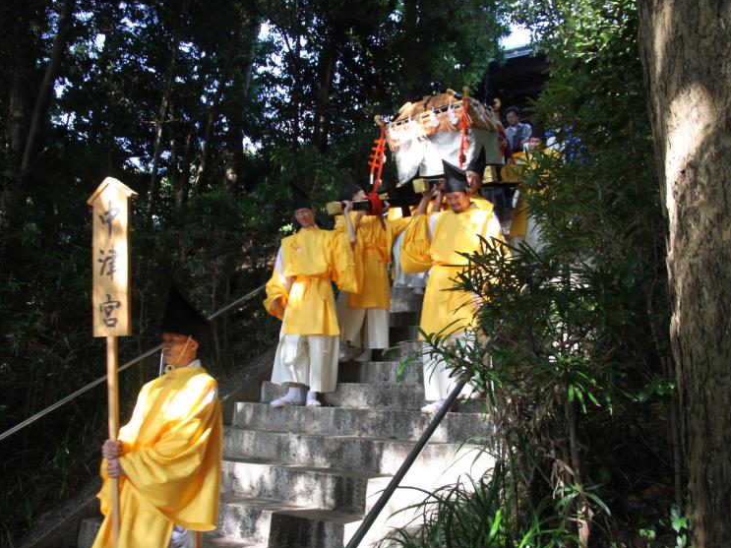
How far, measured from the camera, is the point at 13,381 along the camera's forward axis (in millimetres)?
6666

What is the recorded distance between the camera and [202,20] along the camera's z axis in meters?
9.95

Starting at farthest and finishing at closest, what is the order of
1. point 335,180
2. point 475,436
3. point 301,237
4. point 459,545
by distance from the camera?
1. point 335,180
2. point 301,237
3. point 475,436
4. point 459,545

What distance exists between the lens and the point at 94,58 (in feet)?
32.4

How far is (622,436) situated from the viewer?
400 cm

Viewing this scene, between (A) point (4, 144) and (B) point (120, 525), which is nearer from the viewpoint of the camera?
(B) point (120, 525)

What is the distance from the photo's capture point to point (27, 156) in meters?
7.99

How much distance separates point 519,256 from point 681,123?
1.58 m

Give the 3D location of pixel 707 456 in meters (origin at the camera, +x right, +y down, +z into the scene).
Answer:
(1.02, 0.54, 2.11)

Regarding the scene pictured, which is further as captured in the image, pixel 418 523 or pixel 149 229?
pixel 149 229

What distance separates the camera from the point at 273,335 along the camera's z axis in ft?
28.3

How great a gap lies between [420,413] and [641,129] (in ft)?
9.18

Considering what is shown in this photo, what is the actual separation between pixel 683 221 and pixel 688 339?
1.22ft

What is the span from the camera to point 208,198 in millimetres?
8448

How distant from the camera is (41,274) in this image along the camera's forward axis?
6.91 m

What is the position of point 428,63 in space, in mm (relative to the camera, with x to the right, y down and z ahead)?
(1034, -3456, 11697)

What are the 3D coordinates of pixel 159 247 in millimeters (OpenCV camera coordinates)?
(-2186, -283, 7629)

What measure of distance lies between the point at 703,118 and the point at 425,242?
14.5ft

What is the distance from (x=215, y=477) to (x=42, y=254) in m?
3.84

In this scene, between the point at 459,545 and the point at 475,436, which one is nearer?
the point at 459,545

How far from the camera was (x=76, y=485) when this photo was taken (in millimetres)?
6412

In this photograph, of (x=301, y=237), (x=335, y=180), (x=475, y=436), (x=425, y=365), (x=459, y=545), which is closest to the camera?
(x=459, y=545)

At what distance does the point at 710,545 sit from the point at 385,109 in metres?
10.4
